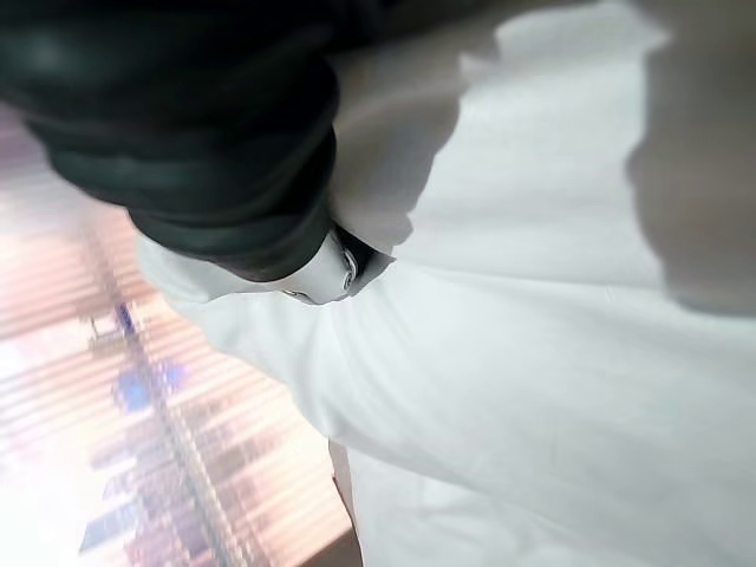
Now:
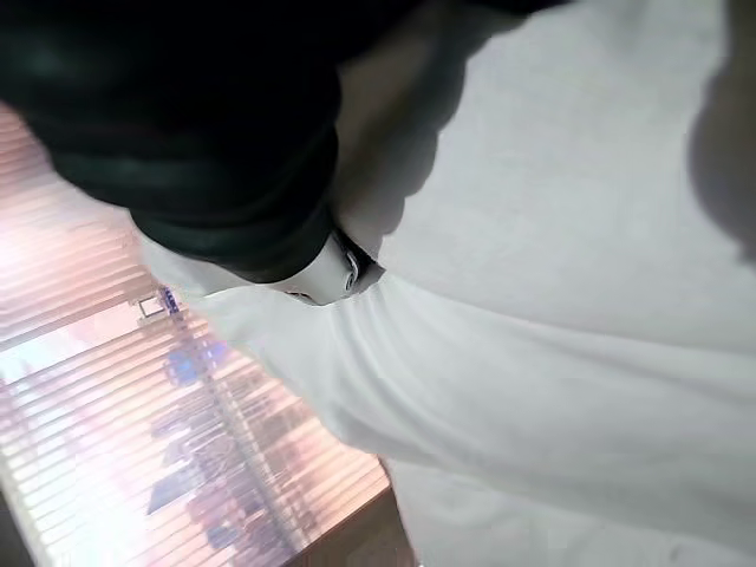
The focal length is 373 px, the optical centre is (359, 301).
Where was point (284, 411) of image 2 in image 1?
[242, 444]
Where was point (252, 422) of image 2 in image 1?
[206, 455]
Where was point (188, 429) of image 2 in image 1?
[134, 460]
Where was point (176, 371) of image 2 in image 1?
[126, 396]
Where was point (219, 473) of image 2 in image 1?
[164, 509]
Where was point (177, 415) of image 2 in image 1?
[123, 444]
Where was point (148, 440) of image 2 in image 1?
[87, 471]
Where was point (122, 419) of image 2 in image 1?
[60, 447]
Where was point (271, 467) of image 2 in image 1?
[223, 504]
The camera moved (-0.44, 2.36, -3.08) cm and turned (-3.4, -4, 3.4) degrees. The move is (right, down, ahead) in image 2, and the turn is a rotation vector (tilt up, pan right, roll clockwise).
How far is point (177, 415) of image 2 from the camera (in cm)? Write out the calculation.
Match in image 1: (123, 444)
Lens distortion: small
Without the rotation = (123, 444) rotated by (3.4, 4, -3.4) degrees = (170, 426)
Shift in y = 426 − 415 = 11 px
Pixels from centre = 426 − 301 = 125 px
Depth = (focal length × move down − pixels from centre × move ahead) ÷ shift = (373 × 2.36 − 125 × (-3.08)) ÷ 11 = (880.28 − (-385)) ÷ 11 = 1265.28 ÷ 11 = 115.0 cm
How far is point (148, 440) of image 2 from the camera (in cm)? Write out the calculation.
Match in image 1: (87, 471)
Lens distortion: small
Without the rotation = (87, 471) rotated by (3.4, 4, -3.4) degrees = (140, 452)
Shift in y = 452 − 440 = 12 px
Pixels from centre = 452 − 301 = 151 px
Depth = (focal length × move down − pixels from centre × move ahead) ÷ shift = (373 × 2.36 − 151 × (-3.08)) ÷ 12 = (880.28 − (-465.08)) ÷ 12 = 1345.36 ÷ 12 = 112.1 cm
